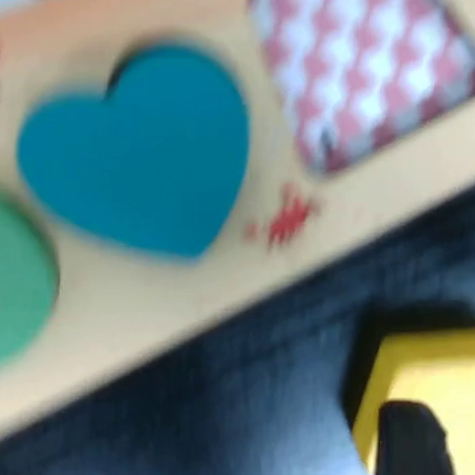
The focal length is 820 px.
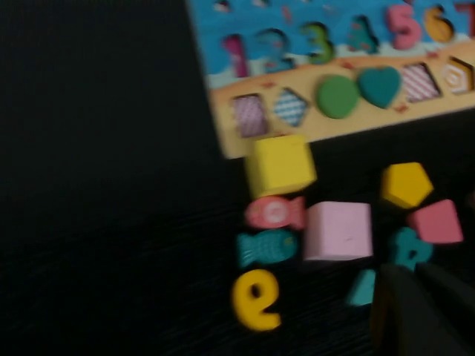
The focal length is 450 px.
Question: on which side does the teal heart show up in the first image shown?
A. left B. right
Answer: A. left

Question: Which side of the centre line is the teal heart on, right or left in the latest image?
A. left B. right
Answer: B. right

